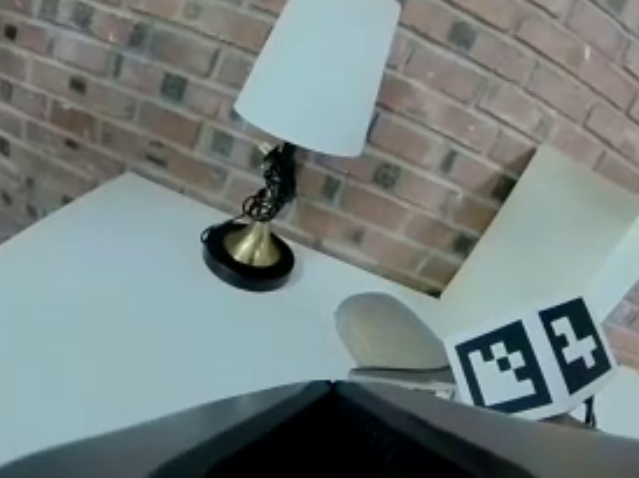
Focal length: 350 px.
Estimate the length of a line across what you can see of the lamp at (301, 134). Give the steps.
Actual span ≈ 12.7 cm
Opposite edges: (236, 102), (342, 155)
Span in the image = √((342 - 236)² + (155 - 102)²) = 119 px
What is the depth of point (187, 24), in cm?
46.7
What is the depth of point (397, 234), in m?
0.593
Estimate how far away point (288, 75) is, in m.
0.335
